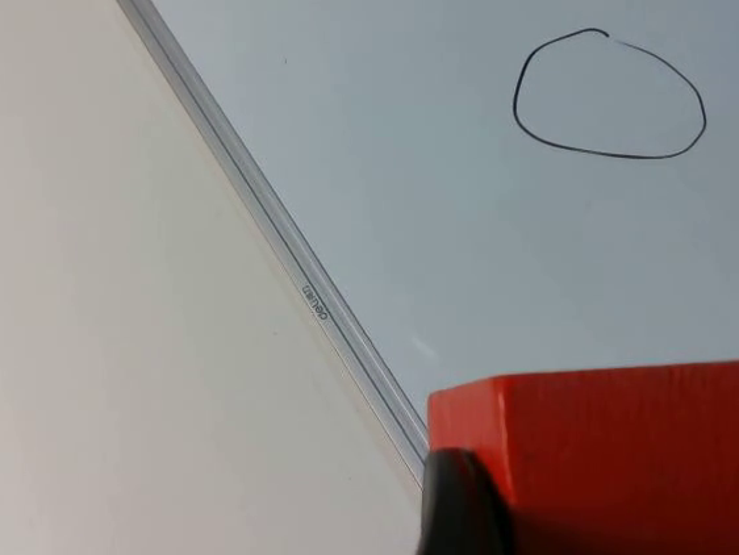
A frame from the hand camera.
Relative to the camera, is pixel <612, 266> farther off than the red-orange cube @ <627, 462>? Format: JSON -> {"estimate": true}
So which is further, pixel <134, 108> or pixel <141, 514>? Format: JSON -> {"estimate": "pixel <134, 108>"}
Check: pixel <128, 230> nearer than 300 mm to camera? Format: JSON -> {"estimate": false}
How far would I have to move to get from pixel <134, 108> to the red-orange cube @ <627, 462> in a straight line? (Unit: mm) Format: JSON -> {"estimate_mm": 433}
